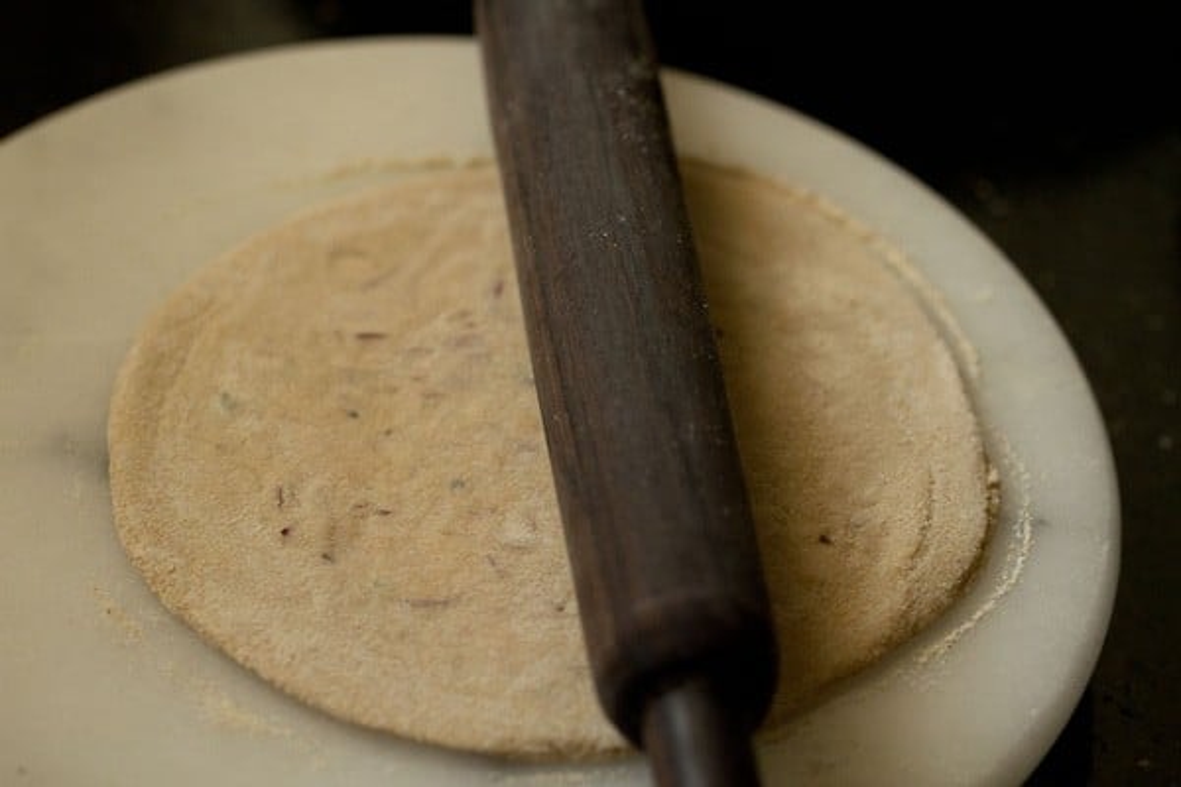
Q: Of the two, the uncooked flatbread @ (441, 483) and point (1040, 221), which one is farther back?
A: point (1040, 221)
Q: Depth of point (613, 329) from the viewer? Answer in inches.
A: around 17.2 inches
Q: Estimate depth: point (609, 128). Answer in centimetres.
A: around 47.7 centimetres
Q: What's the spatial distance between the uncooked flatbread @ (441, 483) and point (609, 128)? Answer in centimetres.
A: around 8.7 centimetres
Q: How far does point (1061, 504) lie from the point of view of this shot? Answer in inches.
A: around 18.4 inches
